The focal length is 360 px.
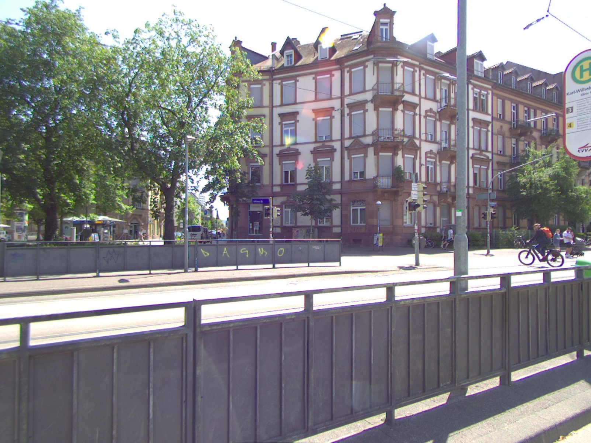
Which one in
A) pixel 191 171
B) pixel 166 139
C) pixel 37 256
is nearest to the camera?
pixel 37 256

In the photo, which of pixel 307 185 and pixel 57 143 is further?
pixel 307 185

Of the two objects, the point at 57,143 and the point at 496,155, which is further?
the point at 496,155

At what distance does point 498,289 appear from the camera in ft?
29.4

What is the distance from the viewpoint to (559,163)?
3532 centimetres

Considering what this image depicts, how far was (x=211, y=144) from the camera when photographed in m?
16.0

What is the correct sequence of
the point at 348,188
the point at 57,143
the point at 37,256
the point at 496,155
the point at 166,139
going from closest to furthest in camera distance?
1. the point at 37,256
2. the point at 57,143
3. the point at 166,139
4. the point at 348,188
5. the point at 496,155

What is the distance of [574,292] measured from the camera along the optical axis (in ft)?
13.4

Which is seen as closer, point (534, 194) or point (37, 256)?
point (37, 256)

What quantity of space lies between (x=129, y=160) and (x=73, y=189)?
3.14 meters

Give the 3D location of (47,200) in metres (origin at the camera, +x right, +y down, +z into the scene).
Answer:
(-13.22, -1.08, 18.85)

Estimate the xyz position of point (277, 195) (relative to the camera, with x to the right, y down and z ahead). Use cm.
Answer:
(-167, -238, 3408)

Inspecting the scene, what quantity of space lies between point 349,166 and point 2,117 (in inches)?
938

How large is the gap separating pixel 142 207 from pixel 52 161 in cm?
4915

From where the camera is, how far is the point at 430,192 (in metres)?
33.2

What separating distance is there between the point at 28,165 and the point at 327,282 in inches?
703

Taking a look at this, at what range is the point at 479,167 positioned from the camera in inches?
1465

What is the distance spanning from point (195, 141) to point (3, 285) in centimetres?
1202

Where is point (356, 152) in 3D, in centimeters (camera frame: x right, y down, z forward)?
(517, -563, 3127)

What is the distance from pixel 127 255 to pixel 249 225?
31779 mm

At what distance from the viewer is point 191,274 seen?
1007cm

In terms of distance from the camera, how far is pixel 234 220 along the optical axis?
30801 mm

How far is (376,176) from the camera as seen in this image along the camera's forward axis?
30.6 m
